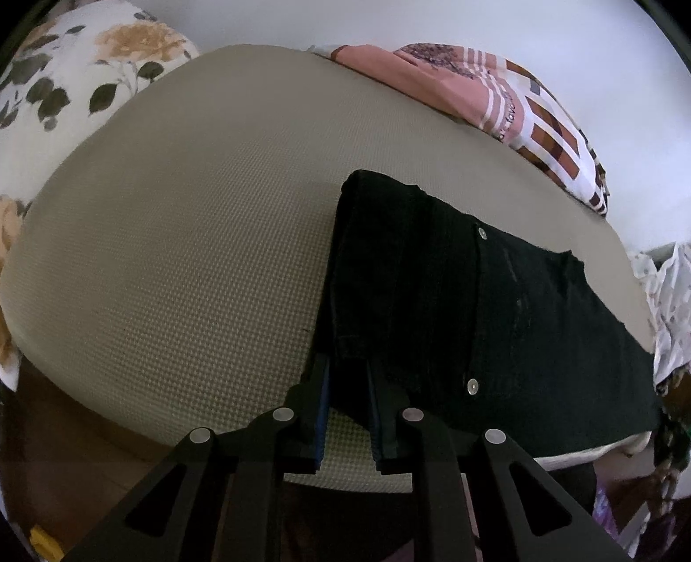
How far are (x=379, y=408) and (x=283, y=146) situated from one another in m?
0.232

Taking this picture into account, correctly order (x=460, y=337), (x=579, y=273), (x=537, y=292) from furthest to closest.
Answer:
(x=579, y=273), (x=537, y=292), (x=460, y=337)

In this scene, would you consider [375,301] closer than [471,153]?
Yes

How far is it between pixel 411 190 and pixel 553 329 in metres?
0.174

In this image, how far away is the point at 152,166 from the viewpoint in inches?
7.06

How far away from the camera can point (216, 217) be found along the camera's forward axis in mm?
175

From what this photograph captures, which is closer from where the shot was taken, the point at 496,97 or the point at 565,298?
the point at 565,298

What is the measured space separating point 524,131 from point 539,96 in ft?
0.545

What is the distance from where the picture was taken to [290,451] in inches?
2.57

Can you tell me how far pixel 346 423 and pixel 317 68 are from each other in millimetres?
479

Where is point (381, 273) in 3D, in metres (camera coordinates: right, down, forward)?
(0.019, -0.004, 0.145)

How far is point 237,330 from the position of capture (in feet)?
0.479

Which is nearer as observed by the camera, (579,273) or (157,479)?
(157,479)

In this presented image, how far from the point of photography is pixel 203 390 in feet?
0.410

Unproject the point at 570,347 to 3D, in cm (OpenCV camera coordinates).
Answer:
(21.5, 6.1, 18.8)

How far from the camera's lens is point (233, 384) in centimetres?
13.2

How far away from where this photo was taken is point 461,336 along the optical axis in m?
0.145

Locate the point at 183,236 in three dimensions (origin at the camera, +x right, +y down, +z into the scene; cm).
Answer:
(-11.1, -3.1, 16.2)

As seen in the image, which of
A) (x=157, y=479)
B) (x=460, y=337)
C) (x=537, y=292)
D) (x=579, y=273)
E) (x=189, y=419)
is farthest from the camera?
(x=579, y=273)

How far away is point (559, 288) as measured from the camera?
222mm

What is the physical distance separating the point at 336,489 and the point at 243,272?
0.466ft

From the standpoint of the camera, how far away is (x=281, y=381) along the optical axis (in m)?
0.140

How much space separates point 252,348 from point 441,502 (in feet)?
0.414
